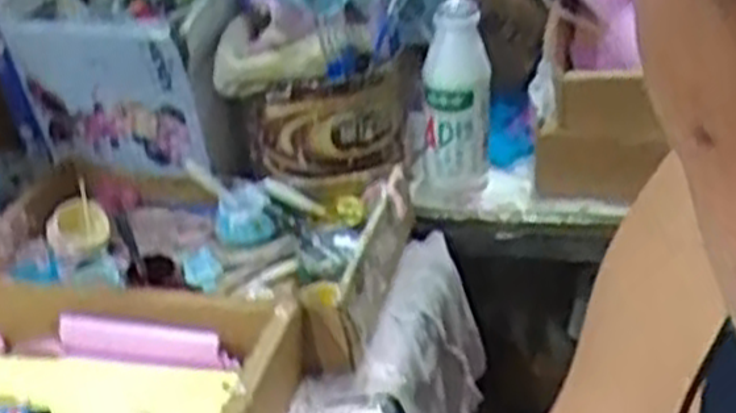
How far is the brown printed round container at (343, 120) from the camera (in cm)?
80.8
